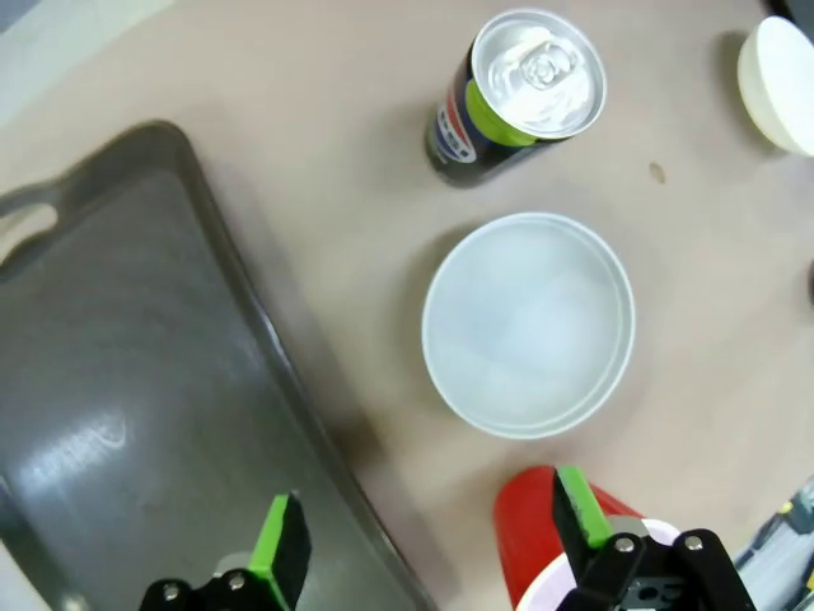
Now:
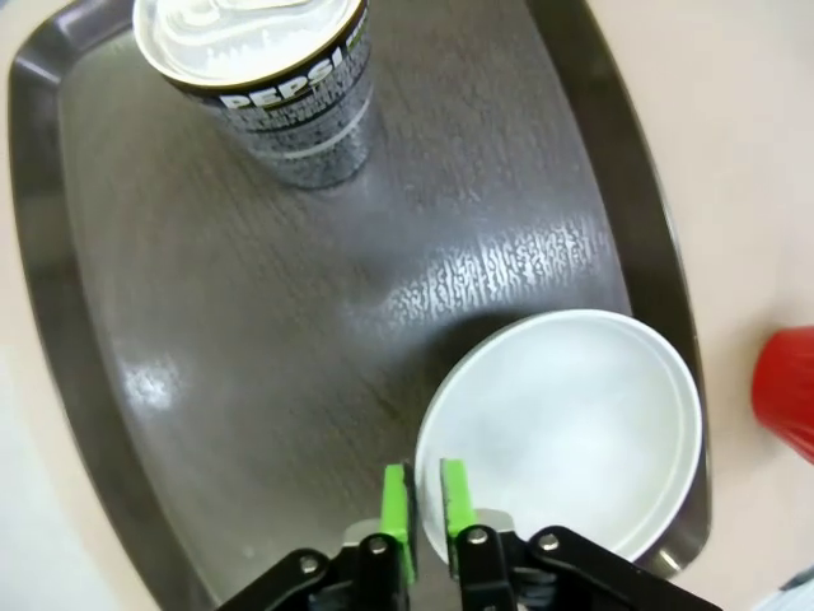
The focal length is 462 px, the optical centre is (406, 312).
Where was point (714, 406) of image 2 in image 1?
[450, 540]
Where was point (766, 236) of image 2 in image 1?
[493, 397]
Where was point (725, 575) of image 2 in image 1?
out of view
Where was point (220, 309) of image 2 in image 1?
[82, 508]
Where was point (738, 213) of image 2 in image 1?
[452, 387]
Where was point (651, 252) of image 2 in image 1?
[332, 462]
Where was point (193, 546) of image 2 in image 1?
out of view
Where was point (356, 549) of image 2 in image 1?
on the gripper
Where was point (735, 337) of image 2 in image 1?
[462, 489]
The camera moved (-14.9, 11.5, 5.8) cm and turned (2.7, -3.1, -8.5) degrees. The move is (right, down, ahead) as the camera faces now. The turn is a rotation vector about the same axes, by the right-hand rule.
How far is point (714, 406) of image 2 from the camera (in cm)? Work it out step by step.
Match in image 1: (450, 540)
Lens distortion: too large to triangulate
Depth by eye ≈ 21.1 cm
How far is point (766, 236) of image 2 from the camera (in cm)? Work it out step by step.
Match in image 1: (493, 397)
Lens distortion: too large to triangulate
Depth by eye ≈ 20.6 cm
